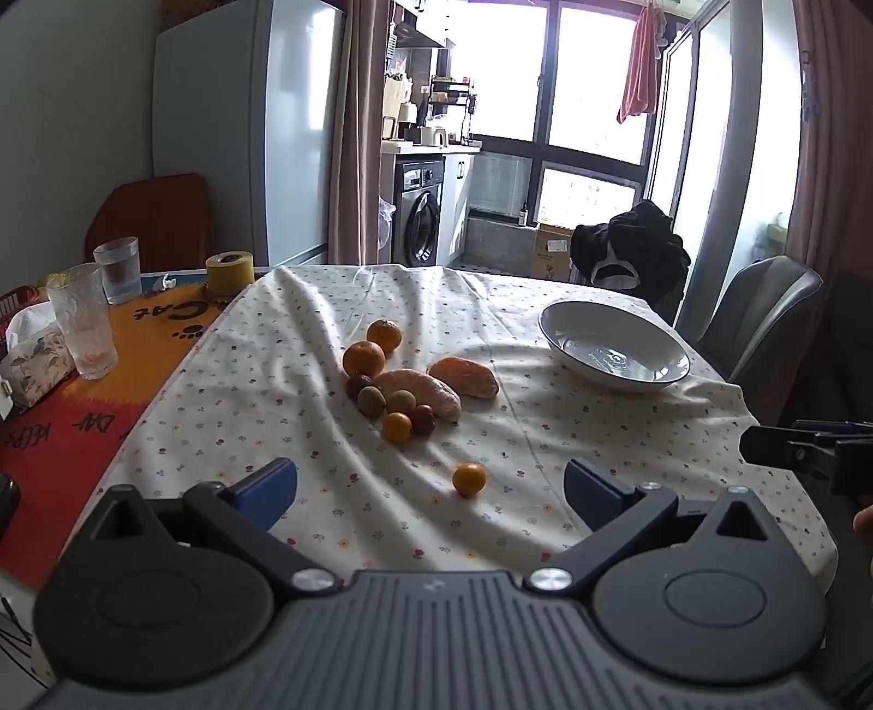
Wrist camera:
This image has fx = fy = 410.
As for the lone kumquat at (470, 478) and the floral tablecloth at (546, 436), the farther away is the floral tablecloth.
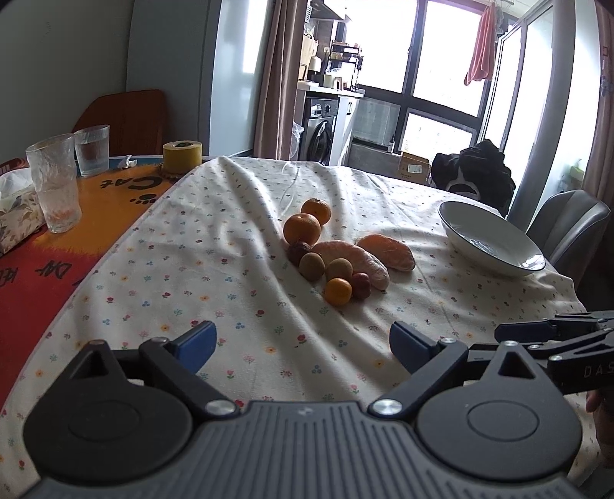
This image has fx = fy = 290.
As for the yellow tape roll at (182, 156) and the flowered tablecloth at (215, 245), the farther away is the yellow tape roll.
